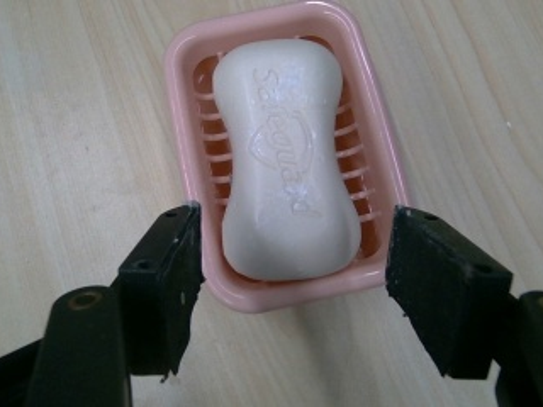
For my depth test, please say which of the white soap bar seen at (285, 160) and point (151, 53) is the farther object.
It would be point (151, 53).
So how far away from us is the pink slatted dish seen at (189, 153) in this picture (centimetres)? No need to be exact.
Around 14 centimetres.
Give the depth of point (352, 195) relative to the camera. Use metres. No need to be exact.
About 0.16 metres from the camera.
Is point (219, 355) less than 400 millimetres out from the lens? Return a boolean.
true
